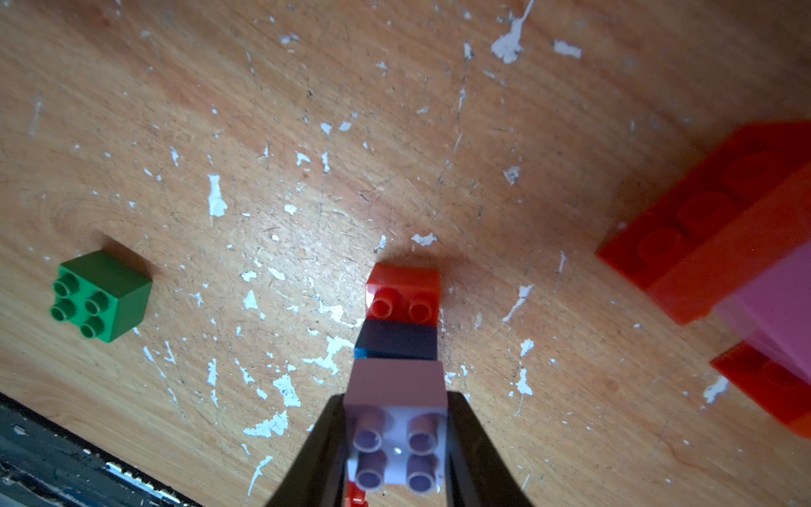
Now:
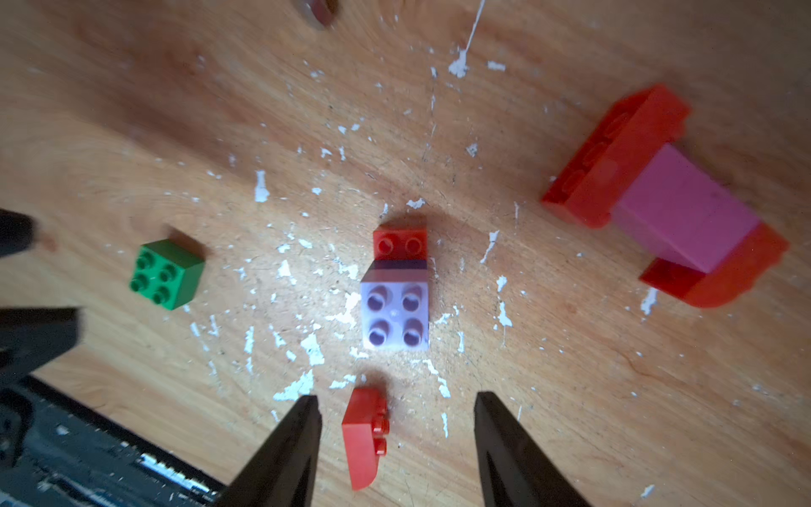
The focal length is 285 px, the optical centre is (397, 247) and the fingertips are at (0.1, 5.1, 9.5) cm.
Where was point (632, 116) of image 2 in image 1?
[792, 171]
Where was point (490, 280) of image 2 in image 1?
[512, 342]
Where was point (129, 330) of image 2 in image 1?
[72, 346]
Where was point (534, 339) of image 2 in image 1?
[557, 412]
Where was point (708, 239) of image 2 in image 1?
out of view
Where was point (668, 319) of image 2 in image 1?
[735, 411]
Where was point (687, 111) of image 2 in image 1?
out of view
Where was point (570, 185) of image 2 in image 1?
[653, 250]
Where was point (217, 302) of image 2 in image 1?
[171, 328]
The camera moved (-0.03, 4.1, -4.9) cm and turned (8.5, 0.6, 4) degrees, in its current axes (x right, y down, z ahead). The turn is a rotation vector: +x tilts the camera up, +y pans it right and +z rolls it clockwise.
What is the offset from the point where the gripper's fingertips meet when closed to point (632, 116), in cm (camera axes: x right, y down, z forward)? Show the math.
Same point in image 1: (792, 171)
Lens distortion: small
Without the rotation = (792, 171) rotated by (-8.5, -0.6, -4) degrees = (766, 190)
Parallax in x = 766 - 632 = 134 px
Pixels from centre = 766 - 397 = 369 px
Depth = (focal length × move right - pixels from centre × move ahead) / parallax = (285 × (-0.03) - 369 × (-4.9)) / 134 = (-8.55 - (-1808.1)) / 134 = 1799.55 / 134 = 13.4 cm
Right of the camera ≈ 11.1 cm
Down from the camera ≈ -5.8 cm
From the fingertips = (right, down, depth) - fingertips = (11.1, -5.8, 13.4) - (0.1, 5.1, 9.5) = (11.0, -10.9, 3.9) cm
Between the fingers? no
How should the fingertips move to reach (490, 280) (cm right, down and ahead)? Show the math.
Same point in image 1: (512, 342)
Lens distortion: small
Without the rotation = (512, 342) rotated by (-8.5, -0.6, -4) degrees = (524, 382)
Parallax in y = 382 - 280 = 102 px
Pixels from centre = 382 - 247 = 135 px
Depth = (focal length × move down - pixels from centre × move ahead) / parallax = (285 × 4.1 - 135 × (-4.9)) / 102 = (1168.5 - (-661.5)) / 102 = 1830 / 102 = 17.9 cm
Right of the camera ≈ 5.9 cm
Down from the camera ≈ 1.9 cm
From the fingertips = (right, down, depth) - fingertips = (5.9, 1.9, 17.9) - (0.1, 5.1, 9.5) = (5.8, -3.2, 8.4) cm
Between the fingers? no
